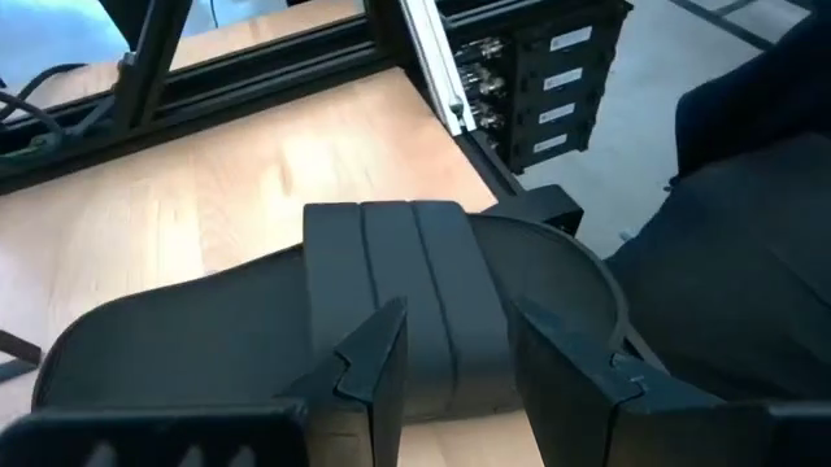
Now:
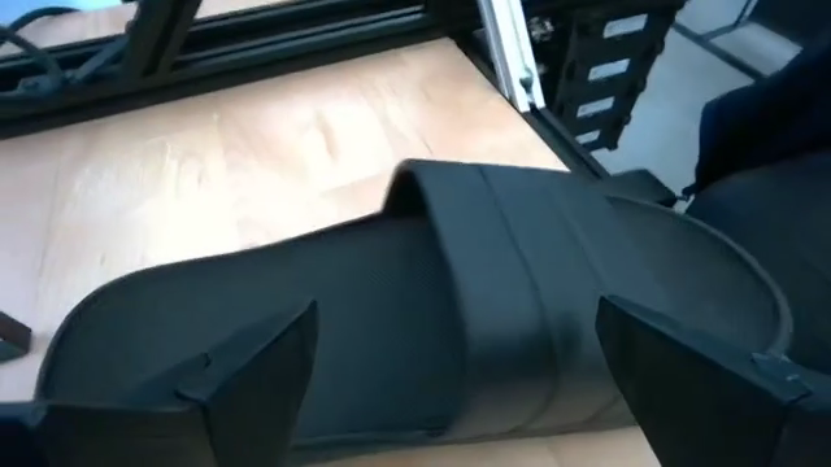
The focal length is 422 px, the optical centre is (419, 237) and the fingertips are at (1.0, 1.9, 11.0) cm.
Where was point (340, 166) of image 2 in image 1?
[292, 196]
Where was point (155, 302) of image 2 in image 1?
[130, 325]
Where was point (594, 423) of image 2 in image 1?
[451, 411]
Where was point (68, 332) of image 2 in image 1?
[59, 352]
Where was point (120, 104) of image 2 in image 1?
[112, 152]
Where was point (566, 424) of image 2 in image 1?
[429, 413]
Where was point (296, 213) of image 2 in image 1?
[251, 241]
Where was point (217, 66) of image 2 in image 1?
[192, 113]
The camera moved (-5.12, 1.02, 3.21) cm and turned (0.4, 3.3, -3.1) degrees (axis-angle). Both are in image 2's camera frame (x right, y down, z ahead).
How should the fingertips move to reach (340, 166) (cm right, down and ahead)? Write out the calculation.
Match in image 1: (292, 196)
Lens distortion: small
Corrected for the turn = (292, 196) rotated by (-0.4, -3.3, 3.1) degrees = (268, 191)
Disparity in x = 268 - 340 = -72 px
Pixels from centre = 268 - 419 = -151 px
Depth = (focal length * move right - pixels from centre * move ahead) / disparity = (422 * (-5.12) - (-151) * 3.21) / (-72) = (-2160.64 - (-484.71)) / (-72) = -1675.93 / (-72) = 23.3 cm
Right of the camera = (x - centre x) * depth / focal length = (340 - 419) * 23.3 / 422 = -4.4 cm
Down from the camera = (y - centre y) * depth / focal length = (166 - 237) * 23.3 / 422 = -3.9 cm
From the fingertips = (right, down, depth) - fingertips = (-4.4, -3.9, 23.3) - (1.0, 1.9, 11.0) = (-5.4, -5.8, 12.3) cm
Between the fingers? no
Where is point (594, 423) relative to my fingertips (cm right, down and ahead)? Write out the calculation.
Match in image 1: (451, 411)
Lens distortion: small
Corrected for the turn = (451, 411) rotated by (-0.4, -3.3, 3.1) degrees = (417, 415)
Disparity in x = 417 - 594 = -177 px
Pixels from centre = 417 - 419 = -2 px
Depth = (focal length * move right - pixels from centre * move ahead) / disparity = (422 * (-5.12) - (-2) * 3.21) / (-177) = (-2160.64 - (-6.42)) / (-177) = -2154.22 / (-177) = 12.2 cm
Right of the camera = (x - centre x) * depth / focal length = (594 - 419) * 12.2 / 422 = 5.1 cm
Down from the camera = (y - centre y) * depth / focal length = (423 - 237) * 12.2 / 422 = 5.4 cm
From the fingertips = (right, down, depth) - fingertips = (5.1, 5.4, 12.2) - (1.0, 1.9, 11.0) = (4.1, 3.5, 1.2) cm
Between the fingers? no
